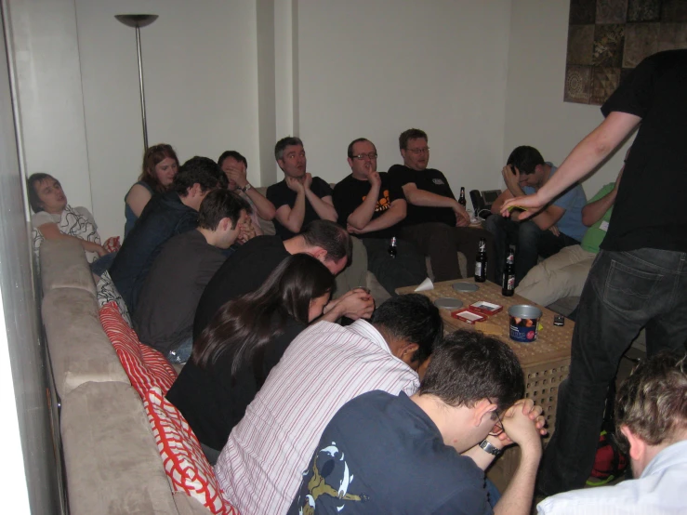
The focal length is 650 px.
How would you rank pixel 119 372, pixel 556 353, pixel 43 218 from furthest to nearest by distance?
pixel 43 218 > pixel 556 353 > pixel 119 372

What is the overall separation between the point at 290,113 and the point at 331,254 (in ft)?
8.51

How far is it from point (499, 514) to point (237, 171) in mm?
3278

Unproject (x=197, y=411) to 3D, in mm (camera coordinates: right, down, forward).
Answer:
(-440, 464, 1963)

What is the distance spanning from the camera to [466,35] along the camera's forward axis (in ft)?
17.2

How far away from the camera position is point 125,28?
463 cm

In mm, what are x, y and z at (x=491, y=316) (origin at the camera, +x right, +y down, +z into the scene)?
(670, 268, 2951)

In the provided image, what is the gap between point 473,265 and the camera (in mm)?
4336

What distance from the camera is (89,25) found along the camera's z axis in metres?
4.54

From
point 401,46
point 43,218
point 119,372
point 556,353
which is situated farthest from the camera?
point 401,46

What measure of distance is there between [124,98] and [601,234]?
340cm

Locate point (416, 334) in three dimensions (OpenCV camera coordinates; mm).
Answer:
(232, 242, 2055)

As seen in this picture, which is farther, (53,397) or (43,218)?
(43,218)

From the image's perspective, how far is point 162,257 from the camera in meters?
2.82

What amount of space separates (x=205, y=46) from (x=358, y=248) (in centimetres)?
207

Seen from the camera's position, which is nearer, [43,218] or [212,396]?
[212,396]

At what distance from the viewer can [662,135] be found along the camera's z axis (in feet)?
5.83

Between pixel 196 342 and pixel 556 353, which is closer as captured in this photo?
pixel 196 342

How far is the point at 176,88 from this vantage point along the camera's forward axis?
4.88 metres

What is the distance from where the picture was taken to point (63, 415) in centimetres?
159

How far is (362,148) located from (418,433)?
10.8 ft

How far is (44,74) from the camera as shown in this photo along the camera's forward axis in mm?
4285

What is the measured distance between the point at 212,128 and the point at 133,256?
7.10ft
